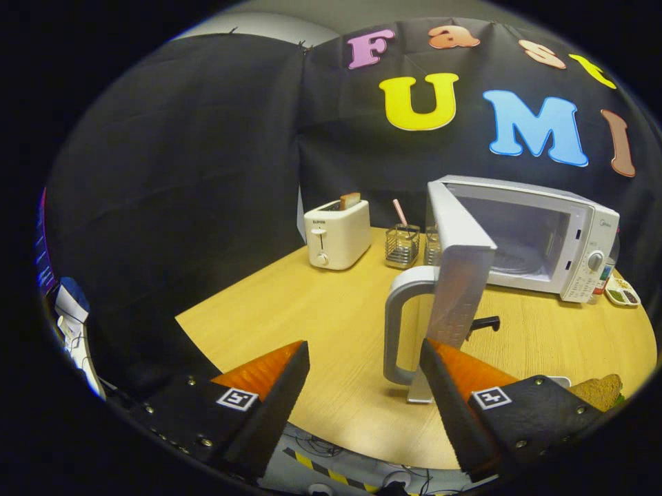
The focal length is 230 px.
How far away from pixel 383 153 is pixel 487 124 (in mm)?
423

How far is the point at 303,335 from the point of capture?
361 millimetres

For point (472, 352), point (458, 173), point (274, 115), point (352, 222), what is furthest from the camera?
point (274, 115)

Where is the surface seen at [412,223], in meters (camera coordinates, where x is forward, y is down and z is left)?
(0.825, -0.111, -0.309)

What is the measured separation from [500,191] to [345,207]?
376mm

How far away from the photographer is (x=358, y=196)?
2.006 feet

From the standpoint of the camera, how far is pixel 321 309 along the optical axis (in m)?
0.435

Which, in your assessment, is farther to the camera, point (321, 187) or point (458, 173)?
point (321, 187)

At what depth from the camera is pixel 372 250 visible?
0.726 metres

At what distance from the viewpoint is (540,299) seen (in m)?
0.316

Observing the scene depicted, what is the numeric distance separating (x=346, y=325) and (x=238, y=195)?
72.3cm

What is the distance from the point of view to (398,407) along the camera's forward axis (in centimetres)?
19.6

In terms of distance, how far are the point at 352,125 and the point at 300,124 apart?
0.951 ft

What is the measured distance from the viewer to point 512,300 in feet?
1.124

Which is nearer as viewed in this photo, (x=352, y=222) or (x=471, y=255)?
(x=471, y=255)

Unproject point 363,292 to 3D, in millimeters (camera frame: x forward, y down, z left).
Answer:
(484, 112, -70)

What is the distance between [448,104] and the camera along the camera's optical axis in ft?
1.830

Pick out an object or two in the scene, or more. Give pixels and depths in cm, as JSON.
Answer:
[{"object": "tabletop", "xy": [306, 303], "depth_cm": 46.5}]
